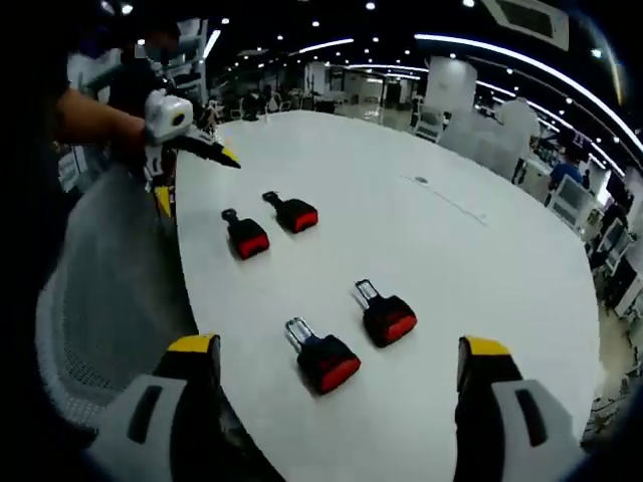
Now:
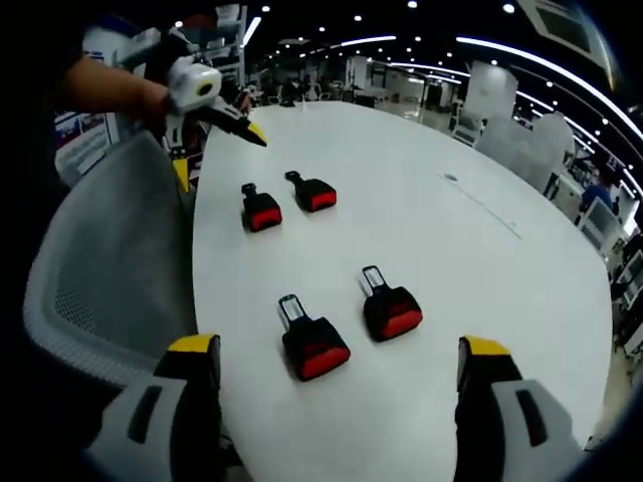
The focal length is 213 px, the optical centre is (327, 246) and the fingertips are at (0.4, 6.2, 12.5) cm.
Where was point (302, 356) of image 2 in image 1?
[319, 372]
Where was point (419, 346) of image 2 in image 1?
[418, 347]
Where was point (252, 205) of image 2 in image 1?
[238, 233]
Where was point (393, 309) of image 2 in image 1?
[390, 317]
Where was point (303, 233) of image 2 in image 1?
[291, 254]
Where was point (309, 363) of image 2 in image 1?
[326, 377]
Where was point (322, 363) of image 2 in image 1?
[337, 375]
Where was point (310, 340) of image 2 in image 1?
[324, 357]
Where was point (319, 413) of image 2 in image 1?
[339, 421]
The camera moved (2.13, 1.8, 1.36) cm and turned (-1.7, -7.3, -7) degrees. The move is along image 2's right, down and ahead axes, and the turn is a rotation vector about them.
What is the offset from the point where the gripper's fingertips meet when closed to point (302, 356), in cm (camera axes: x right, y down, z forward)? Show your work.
Same point in image 1: (319, 372)
Lens distortion: large, but it mostly cancels out here
Corrected for the turn = (319, 372) rotated by (1.7, 7.3, 7) degrees = (331, 363)
Disparity in x = 331 - 302 = 29 px
Pixels from centre = 331 - 327 = 4 px
Depth = (focal length × move right - pixels from centre × move ahead) / disparity = (213 × 2.13 - 4 × 1.36) / 29 = (453.69 - 5.44) / 29 = 448.25 / 29 = 15.5 cm
Right of the camera ≈ -2.1 cm
Down from the camera ≈ 8.8 cm
From the fingertips = (right, down, depth) - fingertips = (-2.1, 8.8, 15.5) - (0.4, 6.2, 12.5) = (-2.5, 2.6, 3.0) cm
Between the fingers? no
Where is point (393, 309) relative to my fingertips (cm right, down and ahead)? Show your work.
Same point in image 1: (390, 317)
Lens distortion: small
Corrected for the turn = (390, 317) rotated by (1.7, 7.3, 7) degrees = (411, 322)
Disparity in x = 411 - 393 = 18 px
Pixels from centre = 411 - 327 = 84 px
Depth = (focal length × move right - pixels from centre × move ahead) / disparity = (213 × 2.13 - 84 × 1.36) / 18 = (453.69 - 114.24) / 18 = 339.45 / 18 = 18.9 cm
Right of the camera ≈ 6.2 cm
Down from the camera ≈ 6.0 cm
From the fingertips = (right, down, depth) - fingertips = (6.2, 6.0, 18.9) - (0.4, 6.2, 12.5) = (5.8, -0.2, 6.4) cm
Between the fingers? no
